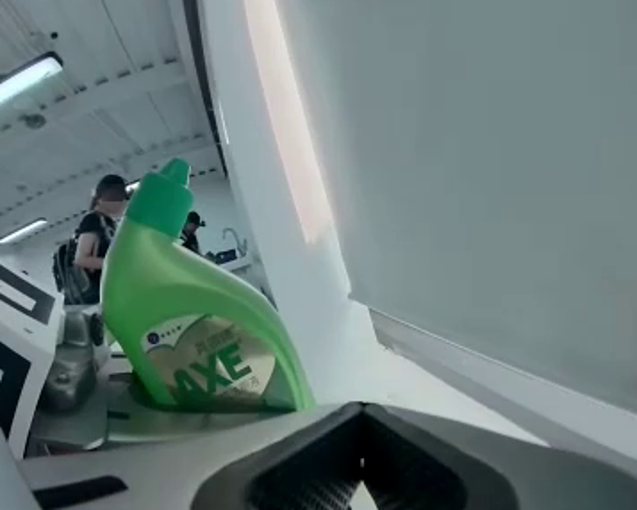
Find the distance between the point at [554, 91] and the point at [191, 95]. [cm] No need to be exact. 380 cm
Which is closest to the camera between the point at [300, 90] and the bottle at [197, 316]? the bottle at [197, 316]
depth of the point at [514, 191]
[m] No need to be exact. 0.17 m
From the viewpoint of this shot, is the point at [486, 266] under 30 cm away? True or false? true
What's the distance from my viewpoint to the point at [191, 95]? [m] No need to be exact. 2.99 m
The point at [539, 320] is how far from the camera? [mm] 167 mm
